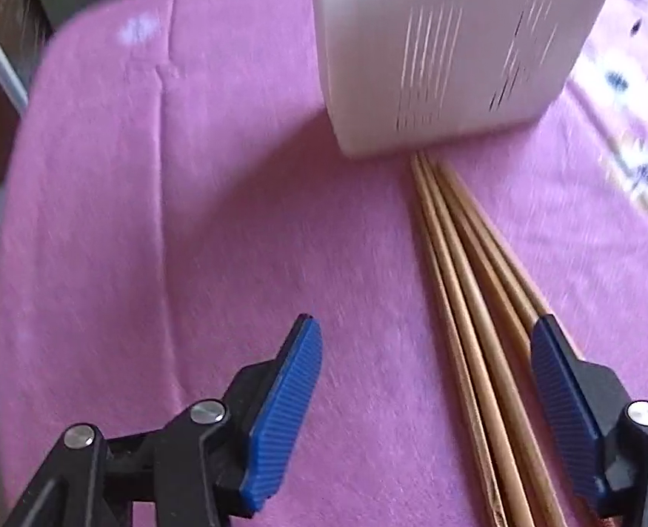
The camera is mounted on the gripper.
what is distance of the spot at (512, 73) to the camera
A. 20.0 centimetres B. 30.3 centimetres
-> A.
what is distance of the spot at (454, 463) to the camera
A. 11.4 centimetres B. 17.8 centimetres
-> B.
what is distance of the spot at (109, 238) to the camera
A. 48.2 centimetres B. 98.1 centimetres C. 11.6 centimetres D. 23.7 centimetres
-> D.
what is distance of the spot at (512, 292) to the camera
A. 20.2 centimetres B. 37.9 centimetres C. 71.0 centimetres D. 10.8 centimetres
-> A.
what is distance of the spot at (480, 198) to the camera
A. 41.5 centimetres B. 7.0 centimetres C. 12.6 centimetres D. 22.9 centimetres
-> D.
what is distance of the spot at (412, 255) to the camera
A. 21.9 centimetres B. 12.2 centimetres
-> A.
